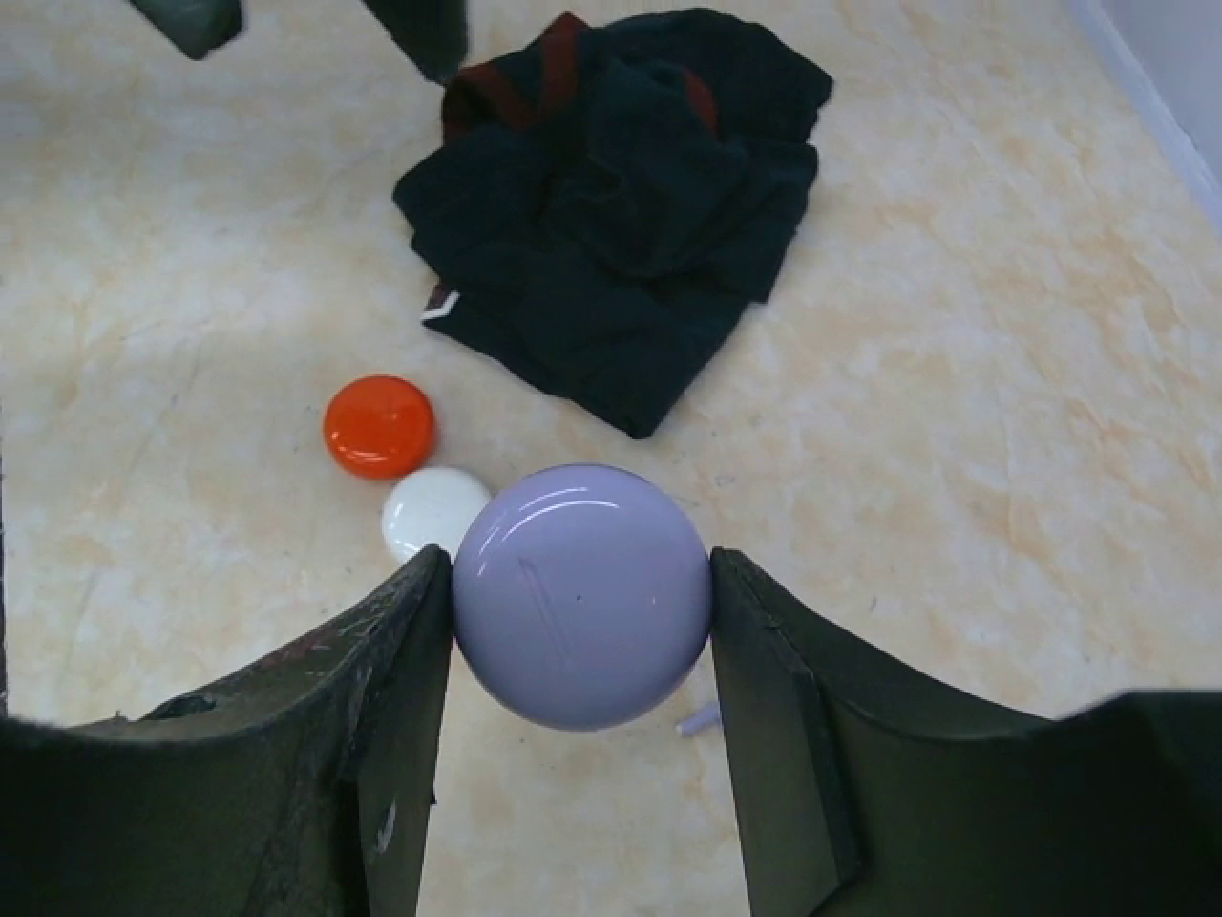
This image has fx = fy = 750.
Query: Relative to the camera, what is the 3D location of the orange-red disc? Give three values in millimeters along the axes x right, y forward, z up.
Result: (-102, 328, 17)
